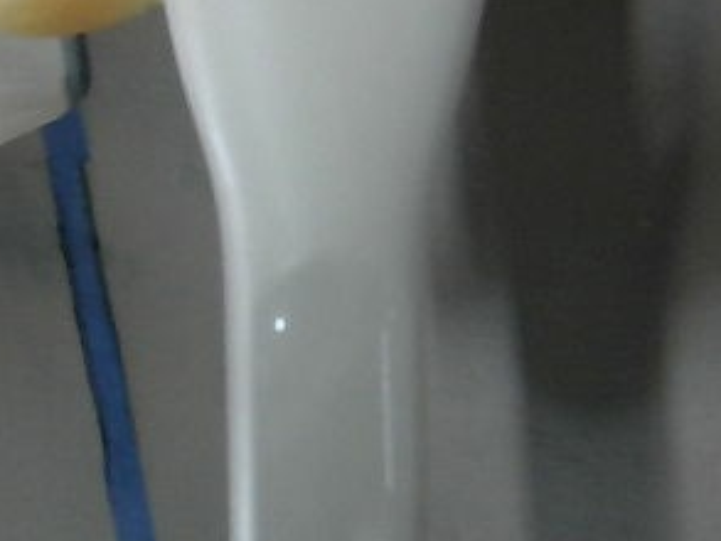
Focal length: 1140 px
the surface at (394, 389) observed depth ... 127mm.
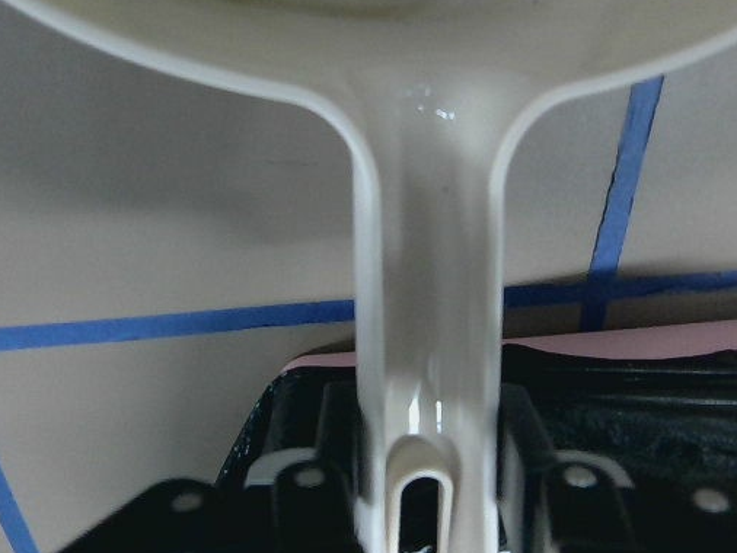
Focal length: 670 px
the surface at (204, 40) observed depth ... 125mm.
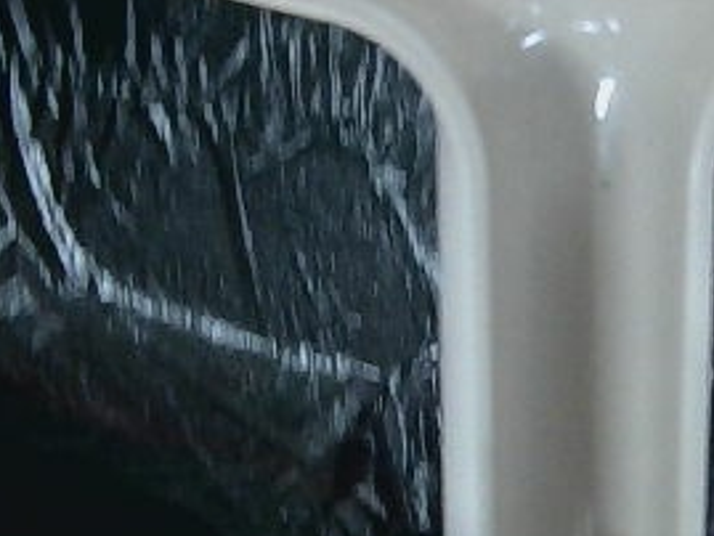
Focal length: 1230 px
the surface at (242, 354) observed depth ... 380mm.
